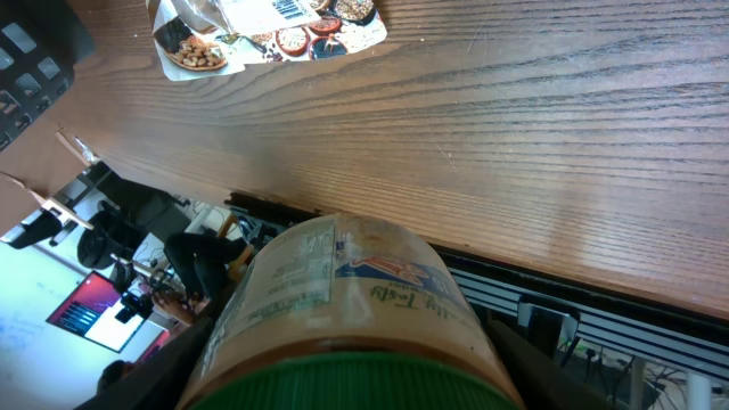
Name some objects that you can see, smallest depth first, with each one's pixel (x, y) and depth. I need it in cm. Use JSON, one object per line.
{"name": "food package", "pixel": [194, 39], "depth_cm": 22.5}
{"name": "black plastic basket", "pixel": [34, 74], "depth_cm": 31.5}
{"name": "black office chair", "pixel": [114, 232], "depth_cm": 317.8}
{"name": "computer monitor", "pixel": [90, 312], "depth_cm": 321.2}

